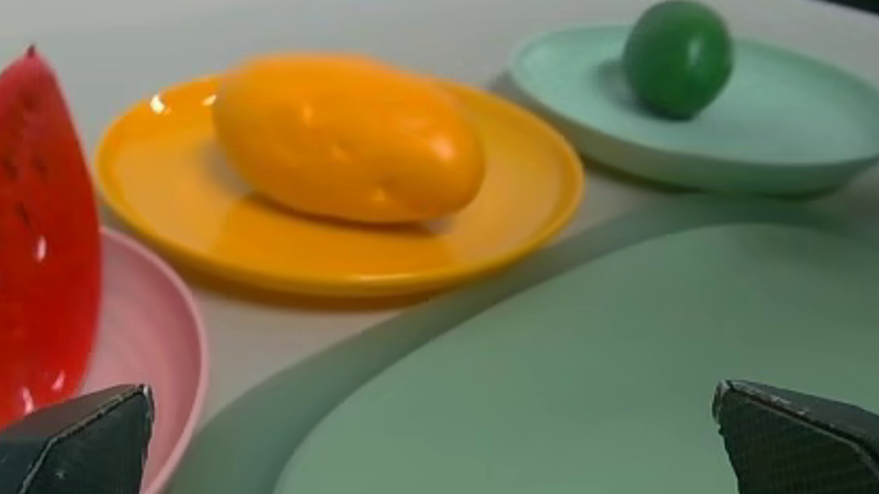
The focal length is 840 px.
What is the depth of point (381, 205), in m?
0.300
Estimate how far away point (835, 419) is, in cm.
8.1
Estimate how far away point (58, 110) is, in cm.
24.1
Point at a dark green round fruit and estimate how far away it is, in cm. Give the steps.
Pixel: (679, 51)
Endpoints: (640, 18), (717, 96)
Apparent size = sqrt((717 - 640)^2 + (96 - 18)^2) = 110 px
Physical size ≈ 5.7 cm
Depth = focal length * physical size / apparent size = 840 * 5.7 / 110 = 43.5 cm
